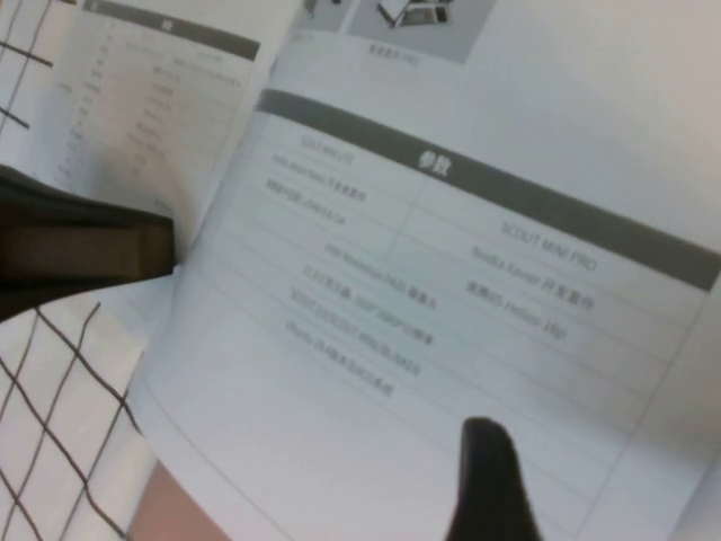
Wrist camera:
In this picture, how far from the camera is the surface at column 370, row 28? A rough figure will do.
Looks like 0.22 meters.
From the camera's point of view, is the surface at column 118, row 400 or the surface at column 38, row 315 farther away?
The surface at column 38, row 315, I'd say.
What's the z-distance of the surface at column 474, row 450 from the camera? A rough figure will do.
Looks like 0.10 meters.
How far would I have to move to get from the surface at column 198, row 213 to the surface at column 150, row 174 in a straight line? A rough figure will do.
~0.05 meters
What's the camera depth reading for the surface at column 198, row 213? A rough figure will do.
Its depth is about 0.30 meters.
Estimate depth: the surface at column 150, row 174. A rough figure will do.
It's 0.33 meters away.
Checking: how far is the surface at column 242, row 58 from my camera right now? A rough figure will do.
It's about 0.31 meters away.
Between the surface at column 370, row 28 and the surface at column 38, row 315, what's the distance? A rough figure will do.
About 0.28 meters apart.
